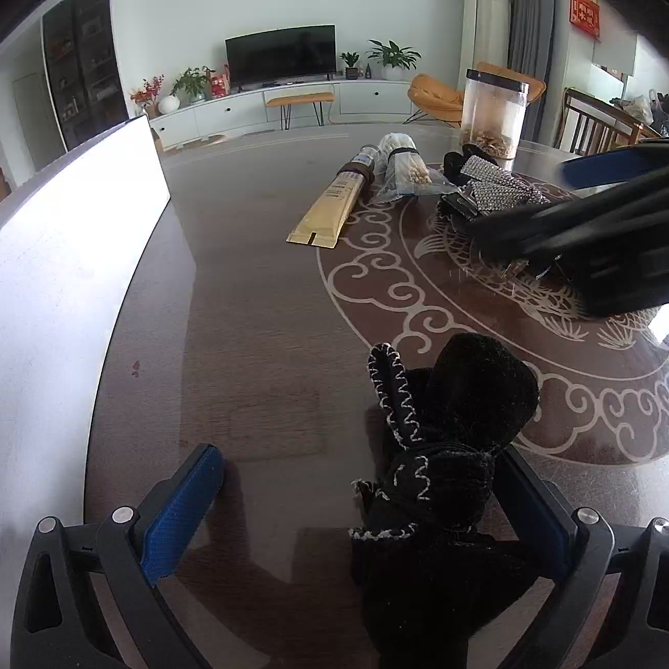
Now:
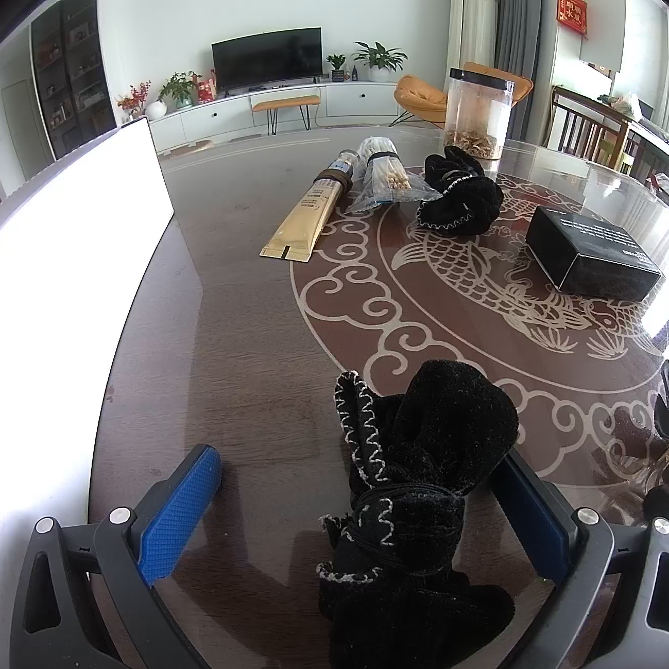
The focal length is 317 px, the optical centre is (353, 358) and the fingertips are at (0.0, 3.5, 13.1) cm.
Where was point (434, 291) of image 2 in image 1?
[455, 279]
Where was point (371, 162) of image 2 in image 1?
[392, 157]
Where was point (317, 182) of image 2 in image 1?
[341, 174]
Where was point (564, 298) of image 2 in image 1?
[576, 291]
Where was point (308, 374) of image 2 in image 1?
[337, 350]
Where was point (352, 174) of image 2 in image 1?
[373, 168]
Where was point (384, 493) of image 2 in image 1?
[419, 452]
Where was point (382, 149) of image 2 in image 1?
[403, 144]
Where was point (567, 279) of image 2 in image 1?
[580, 273]
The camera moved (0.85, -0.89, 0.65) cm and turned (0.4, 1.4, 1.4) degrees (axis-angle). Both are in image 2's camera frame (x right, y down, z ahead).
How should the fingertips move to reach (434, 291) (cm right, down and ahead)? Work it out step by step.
In image 1: (455, 279)
Lens distortion: too large to triangulate
Depth ≈ 16.6 cm
Right of the camera ≈ 4.5 cm
Down from the camera ≈ -3.7 cm
From the fingertips = (right, down, depth) − fingertips = (4.5, -3.7, 16.6) − (0.0, 3.5, 13.1) = (4.5, -7.2, 3.5) cm
If I closed now, would that point be between the fingertips? no
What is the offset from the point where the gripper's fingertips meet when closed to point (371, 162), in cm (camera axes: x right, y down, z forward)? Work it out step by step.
In image 1: (392, 157)
Lens distortion: too large to triangulate
Depth ≈ 21.6 cm
Right of the camera ≈ 1.4 cm
Down from the camera ≈ -15.5 cm
From the fingertips = (right, down, depth) − fingertips = (1.4, -15.5, 21.6) − (0.0, 3.5, 13.1) = (1.4, -19.0, 8.5) cm
If I closed now, would that point be between the fingertips? no
